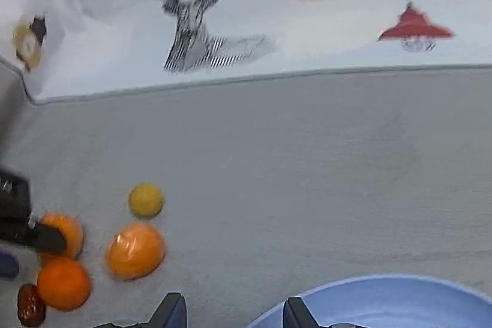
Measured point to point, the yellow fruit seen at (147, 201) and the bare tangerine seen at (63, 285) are 90mm apart.
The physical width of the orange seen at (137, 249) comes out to 43mm.
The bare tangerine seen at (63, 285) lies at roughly 287mm from the camera.
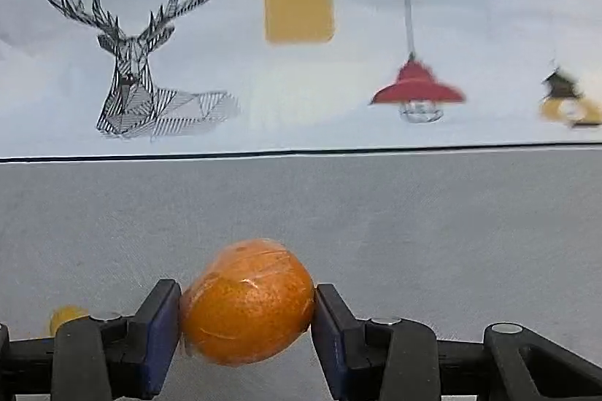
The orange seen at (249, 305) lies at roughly 129mm from the camera.
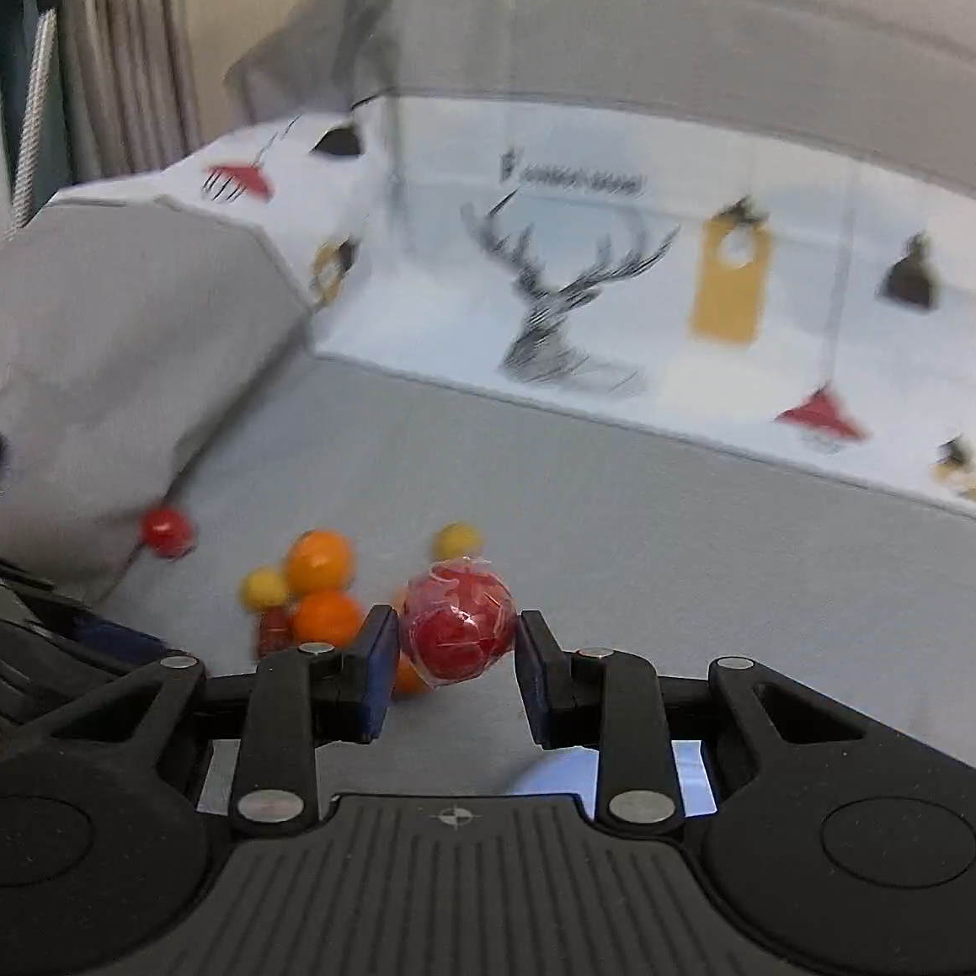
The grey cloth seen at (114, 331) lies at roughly 353mm from the camera.
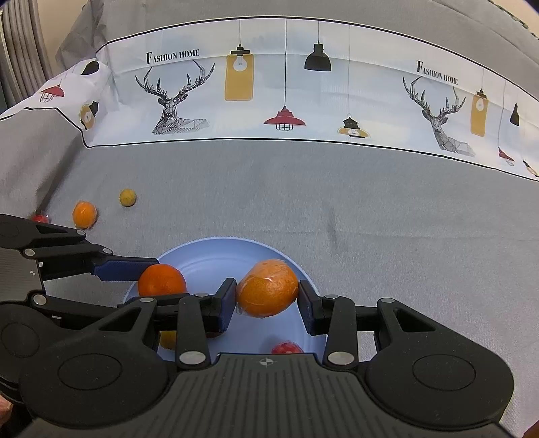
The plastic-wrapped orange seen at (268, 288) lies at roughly 129mm from the camera.
